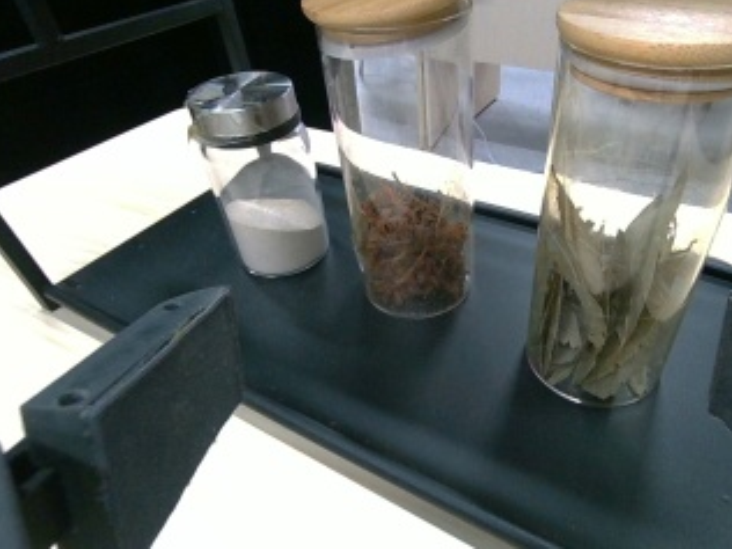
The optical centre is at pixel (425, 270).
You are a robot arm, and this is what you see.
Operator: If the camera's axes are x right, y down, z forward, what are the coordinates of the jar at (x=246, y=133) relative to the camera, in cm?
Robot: [-8.9, -6.9, 25.1]
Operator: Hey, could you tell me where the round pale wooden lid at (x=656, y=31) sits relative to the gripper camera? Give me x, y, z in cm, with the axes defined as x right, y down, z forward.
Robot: [6.4, -6.6, 13.8]
